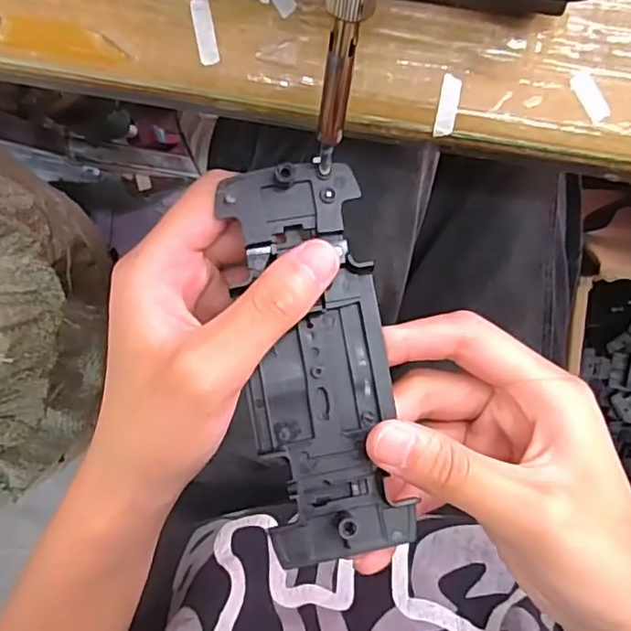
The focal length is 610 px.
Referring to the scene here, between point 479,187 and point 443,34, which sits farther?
point 479,187

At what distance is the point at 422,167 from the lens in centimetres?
35.6

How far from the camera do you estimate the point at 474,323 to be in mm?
203

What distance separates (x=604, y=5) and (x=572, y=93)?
0.028 metres

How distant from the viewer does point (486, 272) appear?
447mm

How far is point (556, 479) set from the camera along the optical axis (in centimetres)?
18.3

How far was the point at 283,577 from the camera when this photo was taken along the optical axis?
0.998 ft

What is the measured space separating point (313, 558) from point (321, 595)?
12.6 cm

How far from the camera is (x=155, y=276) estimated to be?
0.619 ft

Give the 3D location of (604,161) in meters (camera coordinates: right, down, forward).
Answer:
(0.097, -0.052, 0.205)

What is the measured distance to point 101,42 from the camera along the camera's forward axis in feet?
0.647

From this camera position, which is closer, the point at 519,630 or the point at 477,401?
the point at 477,401

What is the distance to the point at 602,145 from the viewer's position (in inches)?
7.93

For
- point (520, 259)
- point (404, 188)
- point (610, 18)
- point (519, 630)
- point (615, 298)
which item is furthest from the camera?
point (615, 298)

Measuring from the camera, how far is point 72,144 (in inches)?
31.21

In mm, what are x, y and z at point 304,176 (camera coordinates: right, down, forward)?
(-4, -46, 200)

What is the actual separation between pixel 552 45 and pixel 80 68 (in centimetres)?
15.4

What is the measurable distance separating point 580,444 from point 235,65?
162 millimetres

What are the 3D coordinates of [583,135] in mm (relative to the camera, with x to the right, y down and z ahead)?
(88, -59, 200)

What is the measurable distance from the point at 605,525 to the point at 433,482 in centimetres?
5.3

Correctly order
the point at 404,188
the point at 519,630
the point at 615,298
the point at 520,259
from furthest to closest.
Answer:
the point at 615,298, the point at 520,259, the point at 404,188, the point at 519,630

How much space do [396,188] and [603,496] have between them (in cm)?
21.1

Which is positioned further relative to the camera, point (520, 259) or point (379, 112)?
point (520, 259)
